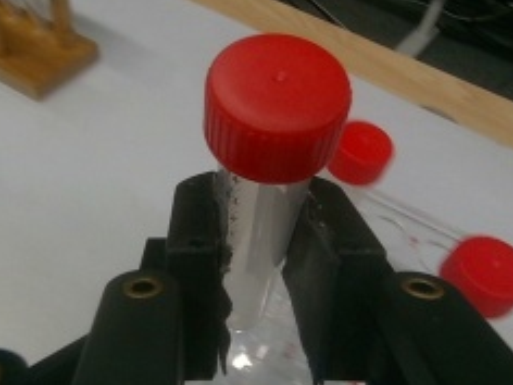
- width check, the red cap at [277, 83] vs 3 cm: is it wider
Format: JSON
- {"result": false}
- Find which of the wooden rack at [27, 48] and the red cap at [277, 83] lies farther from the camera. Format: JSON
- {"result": "wooden rack"}
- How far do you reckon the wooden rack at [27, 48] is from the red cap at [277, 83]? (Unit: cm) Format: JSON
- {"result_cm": 34}
